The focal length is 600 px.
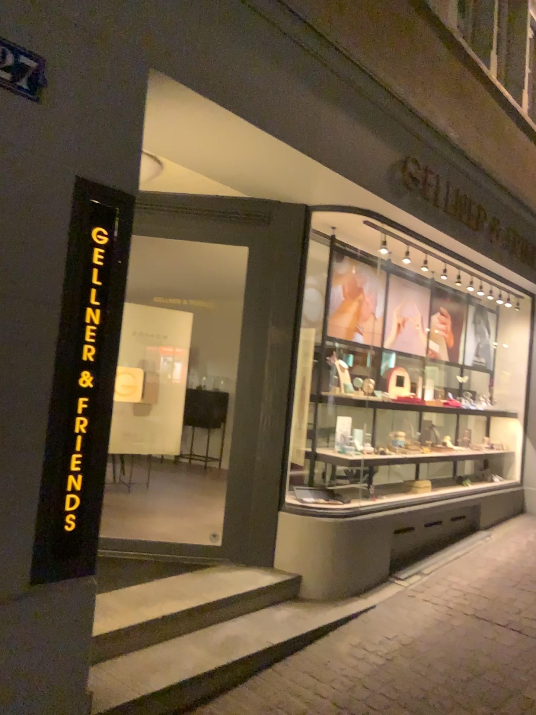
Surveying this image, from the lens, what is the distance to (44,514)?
2.07 metres

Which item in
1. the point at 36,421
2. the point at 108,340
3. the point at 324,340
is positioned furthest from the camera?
the point at 324,340

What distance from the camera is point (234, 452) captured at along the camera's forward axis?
151 inches

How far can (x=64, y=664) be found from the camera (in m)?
2.12

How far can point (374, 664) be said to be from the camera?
2996mm

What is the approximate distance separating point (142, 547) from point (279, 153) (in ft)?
8.38

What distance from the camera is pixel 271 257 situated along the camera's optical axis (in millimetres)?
3922

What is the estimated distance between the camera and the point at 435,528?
4.76 m

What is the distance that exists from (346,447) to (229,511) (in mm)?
1046

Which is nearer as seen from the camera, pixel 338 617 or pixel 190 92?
pixel 190 92

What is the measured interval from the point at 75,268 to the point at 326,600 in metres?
2.58

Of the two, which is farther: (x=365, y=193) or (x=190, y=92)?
(x=365, y=193)

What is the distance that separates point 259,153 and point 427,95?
171 centimetres

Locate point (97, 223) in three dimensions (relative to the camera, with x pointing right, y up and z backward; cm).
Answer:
(-63, 47, -221)

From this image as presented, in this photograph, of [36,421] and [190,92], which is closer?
[36,421]

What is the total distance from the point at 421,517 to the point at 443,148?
2733 millimetres

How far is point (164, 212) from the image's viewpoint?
12.7ft

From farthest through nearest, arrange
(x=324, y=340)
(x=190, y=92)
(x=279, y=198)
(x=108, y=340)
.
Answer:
(x=324, y=340)
(x=279, y=198)
(x=190, y=92)
(x=108, y=340)

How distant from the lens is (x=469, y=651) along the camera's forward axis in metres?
3.17

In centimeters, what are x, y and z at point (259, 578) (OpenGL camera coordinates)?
(-4, -133, -349)

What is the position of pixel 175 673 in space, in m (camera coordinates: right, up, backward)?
(-0.39, -1.39, -2.58)

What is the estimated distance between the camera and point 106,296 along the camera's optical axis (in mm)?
2234

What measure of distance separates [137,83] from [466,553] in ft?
13.4
